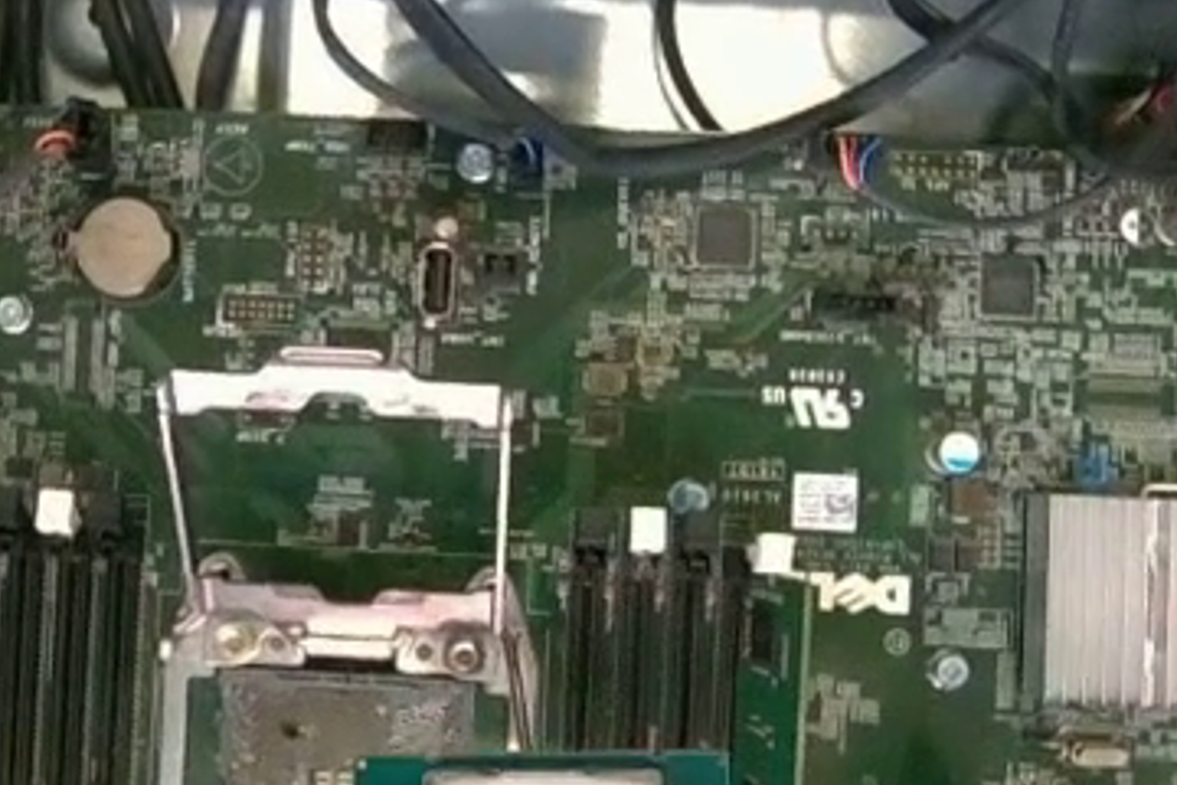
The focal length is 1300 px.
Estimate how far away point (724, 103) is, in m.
0.279
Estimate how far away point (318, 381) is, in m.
0.260
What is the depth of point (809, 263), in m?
0.265
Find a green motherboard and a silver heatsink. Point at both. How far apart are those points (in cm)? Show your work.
Green motherboard: at (841, 479), depth ≈ 26.3 cm
Silver heatsink: at (1145, 587), depth ≈ 25.0 cm
Gap across the image ≈ 5.9 cm
Depth gap = 26.3 - 25.0 = 1.3 cm
Straight-line distance = √(gap across the image² + depth gap²) = √(5.9² + 1.3²) = 6.0 cm
